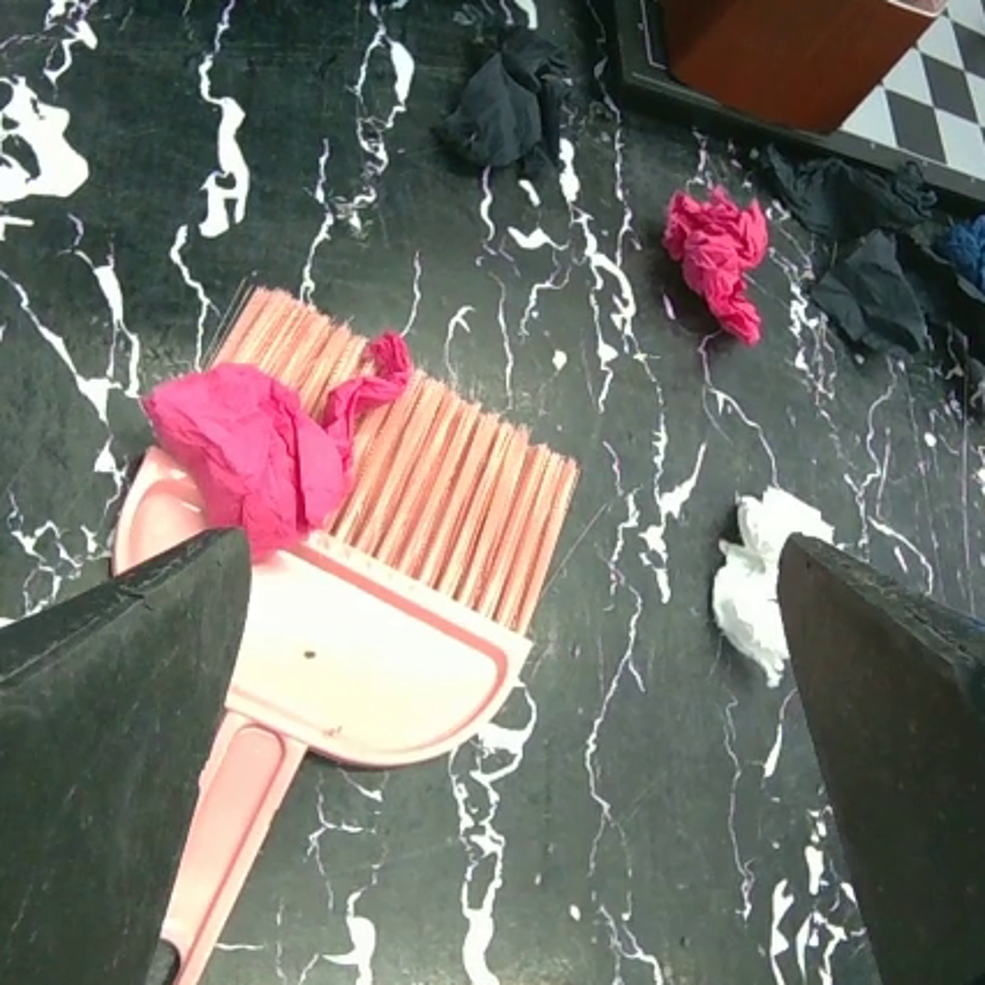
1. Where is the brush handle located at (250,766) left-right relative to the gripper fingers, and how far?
6.8cm to the left
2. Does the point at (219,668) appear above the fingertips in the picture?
no
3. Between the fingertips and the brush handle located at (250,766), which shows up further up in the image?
the fingertips
